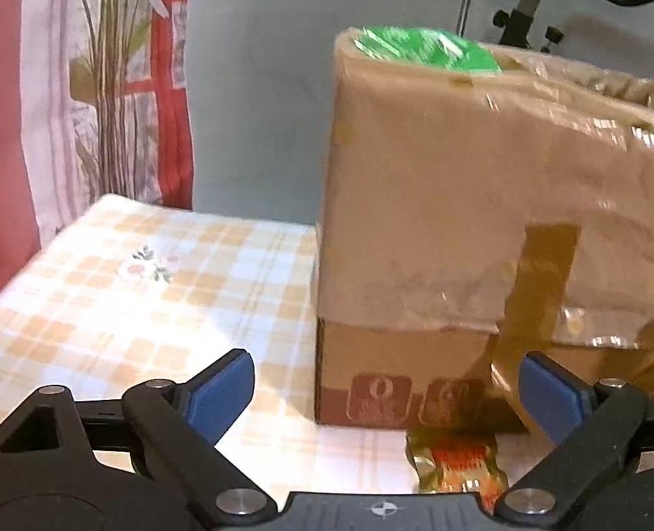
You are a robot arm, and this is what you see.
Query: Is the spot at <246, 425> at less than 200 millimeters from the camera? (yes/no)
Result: no
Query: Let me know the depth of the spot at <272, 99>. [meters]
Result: 1.221 meters
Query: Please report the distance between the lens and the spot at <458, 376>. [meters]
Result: 0.272 meters
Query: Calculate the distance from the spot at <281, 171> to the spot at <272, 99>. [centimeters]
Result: 21.2 centimeters
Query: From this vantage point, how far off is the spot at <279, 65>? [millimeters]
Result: 1183 millimeters
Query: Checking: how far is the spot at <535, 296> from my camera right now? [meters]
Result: 0.238 meters
